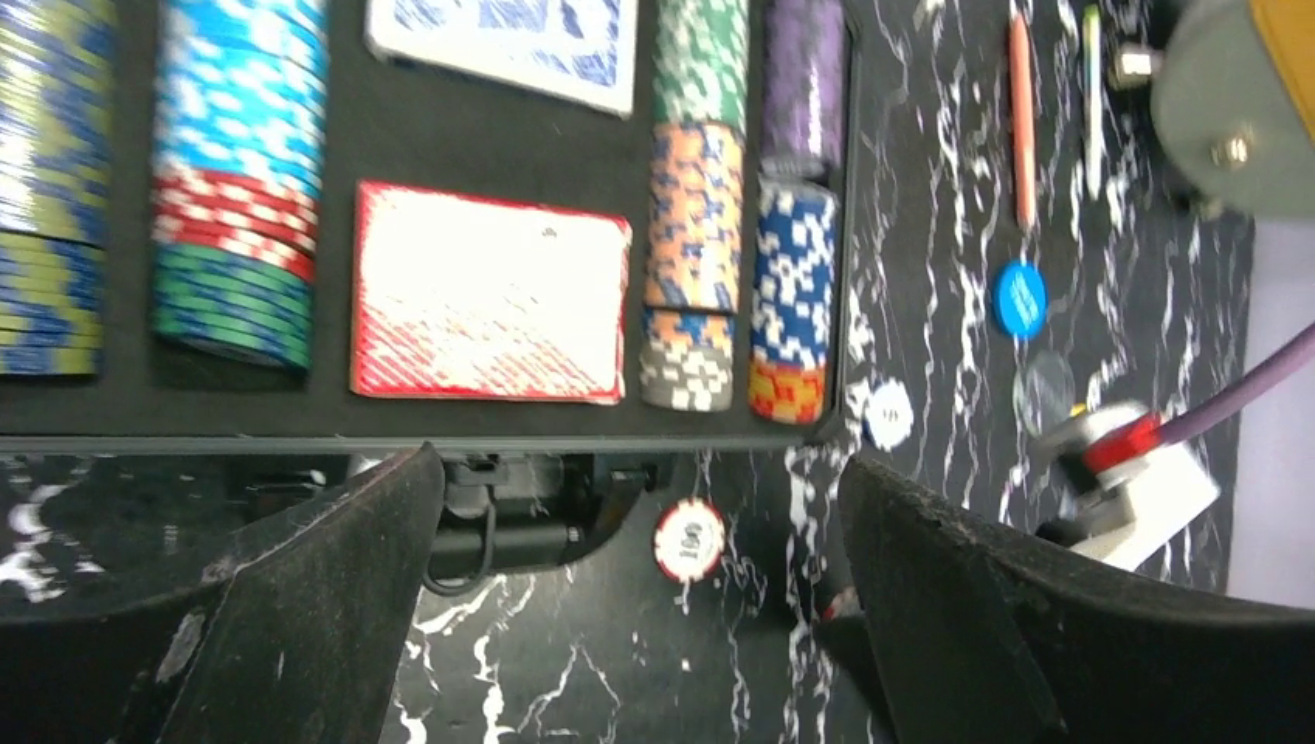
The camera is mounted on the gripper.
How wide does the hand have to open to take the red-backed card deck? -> 89mm, roughly.
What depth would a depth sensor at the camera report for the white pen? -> 473mm.
